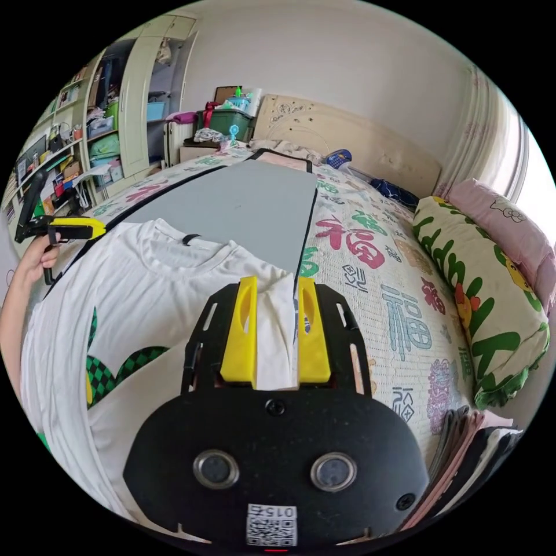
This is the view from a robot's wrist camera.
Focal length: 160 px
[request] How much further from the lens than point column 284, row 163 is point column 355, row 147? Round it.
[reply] 45 centimetres
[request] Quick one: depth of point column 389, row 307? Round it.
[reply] 53 centimetres
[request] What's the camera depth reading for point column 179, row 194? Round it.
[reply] 74 centimetres
